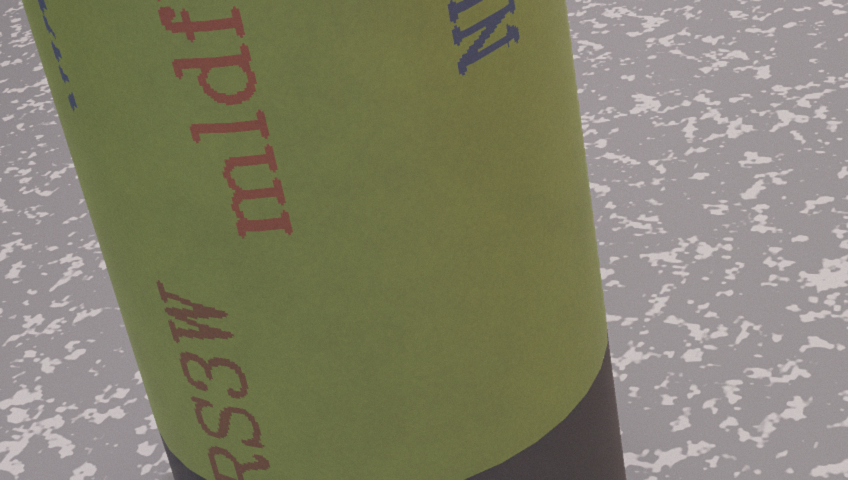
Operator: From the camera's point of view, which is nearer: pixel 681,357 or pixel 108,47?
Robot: Pixel 108,47
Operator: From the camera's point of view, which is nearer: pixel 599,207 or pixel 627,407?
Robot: Pixel 627,407
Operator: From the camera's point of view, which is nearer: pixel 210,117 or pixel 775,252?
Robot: Pixel 210,117
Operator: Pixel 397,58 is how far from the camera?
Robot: Approximately 0.198 m
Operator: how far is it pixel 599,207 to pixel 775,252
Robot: Approximately 0.046 m
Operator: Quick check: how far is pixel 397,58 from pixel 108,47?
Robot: Approximately 0.037 m
